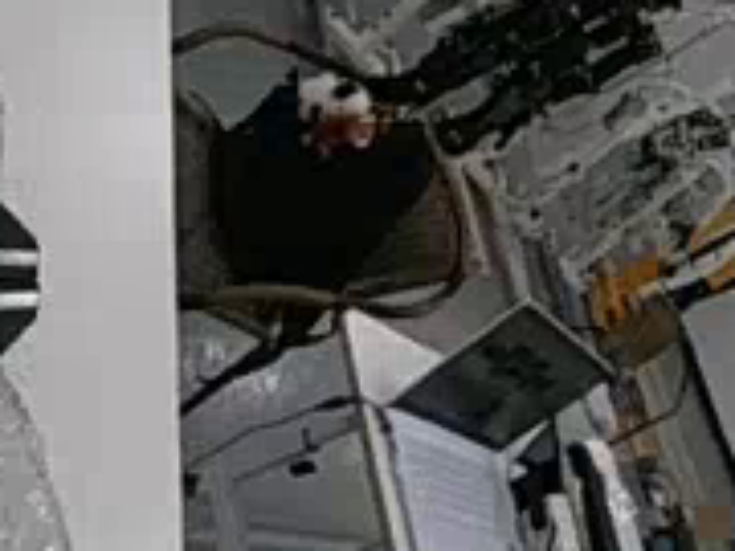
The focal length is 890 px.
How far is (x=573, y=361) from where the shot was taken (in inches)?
49.43

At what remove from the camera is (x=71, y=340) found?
564mm

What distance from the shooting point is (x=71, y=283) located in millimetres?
585

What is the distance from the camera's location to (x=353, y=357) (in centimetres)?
115.3

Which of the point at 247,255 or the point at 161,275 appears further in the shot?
the point at 247,255

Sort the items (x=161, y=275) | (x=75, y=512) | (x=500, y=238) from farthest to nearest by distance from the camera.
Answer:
(x=500, y=238) > (x=161, y=275) > (x=75, y=512)

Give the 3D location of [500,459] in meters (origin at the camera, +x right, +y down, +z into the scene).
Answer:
(0.211, 0.293, 1.406)

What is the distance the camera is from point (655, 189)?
4387mm

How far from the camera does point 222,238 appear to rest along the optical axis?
61.24 inches

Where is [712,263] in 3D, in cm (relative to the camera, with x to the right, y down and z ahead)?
(243.9, -8.6, 619.1)

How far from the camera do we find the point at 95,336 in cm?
58.3

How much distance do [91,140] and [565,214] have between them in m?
5.021

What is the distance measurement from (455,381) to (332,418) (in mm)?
171

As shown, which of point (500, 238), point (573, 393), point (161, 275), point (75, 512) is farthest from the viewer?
point (500, 238)

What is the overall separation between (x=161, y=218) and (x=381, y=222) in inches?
30.02

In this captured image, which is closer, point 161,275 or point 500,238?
point 161,275

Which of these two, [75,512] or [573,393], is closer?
[75,512]

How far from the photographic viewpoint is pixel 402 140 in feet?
4.655

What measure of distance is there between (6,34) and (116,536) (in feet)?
1.170

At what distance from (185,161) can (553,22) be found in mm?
1878

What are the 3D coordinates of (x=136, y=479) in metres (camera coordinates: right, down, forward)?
(-0.145, 0.129, 0.561)

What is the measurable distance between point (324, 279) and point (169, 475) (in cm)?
90.4

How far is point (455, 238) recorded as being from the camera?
1625 millimetres
